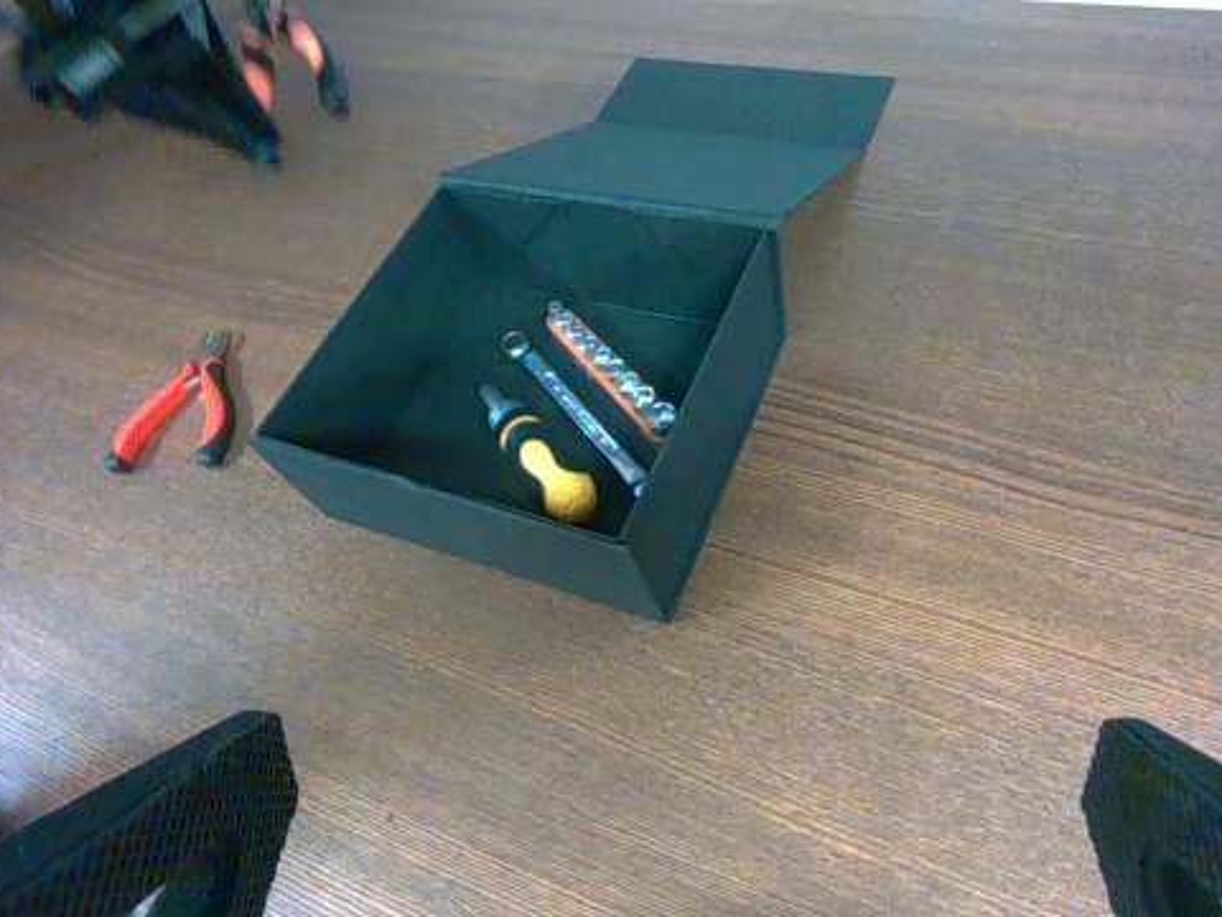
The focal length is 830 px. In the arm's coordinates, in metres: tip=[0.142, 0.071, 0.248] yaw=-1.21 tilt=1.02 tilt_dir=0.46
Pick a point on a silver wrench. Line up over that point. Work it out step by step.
Silver wrench: pixel (518, 345)
Spot straight below the gripper: below the image
Offset right in the image: about -0.145 m
Offset up in the image: about 0.301 m
Image right, in the arm's axes = (cos(yaw), sin(yaw)) = (cos(-1.21), sin(-1.21)) = (0.353, -0.936)
Image up, in the arm's axes = (-sin(yaw), cos(yaw)) = (0.936, 0.353)
Move = offset right * image right + offset up * image up = -0.145 * (0.353, -0.936) + 0.301 * (0.936, 0.353) = (0.231, 0.242) m
Goal = tip + move = (0.142, 0.071) + (0.231, 0.242) = (0.373, 0.313) m
Distance to move = sqrt(0.231^2 + 0.242^2) = 0.335 m
Already lined up (within 0.02 m)? 0.335 >= 0.02, so no
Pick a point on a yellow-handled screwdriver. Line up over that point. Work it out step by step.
Yellow-handled screwdriver: pixel (518, 429)
Spot straight below the gripper: below the image
Offset right in the image: about -0.128 m
Offset up in the image: about 0.222 m
Image right, in the arm's axes = (cos(yaw), sin(yaw)) = (cos(-1.21), sin(-1.21)) = (0.353, -0.936)
Image up, in the arm's axes = (-sin(yaw), cos(yaw)) = (0.936, 0.353)
Move = offset right * image right + offset up * image up = -0.128 * (0.353, -0.936) + 0.222 * (0.936, 0.353) = (0.163, 0.198) m
Goal = tip + move = (0.142, 0.071) + (0.163, 0.198) = (0.305, 0.269) m
Distance to move = sqrt(0.163^2 + 0.198^2) = 0.256 m
Already lined up (within 0.02 m)? 0.256 >= 0.02, so no
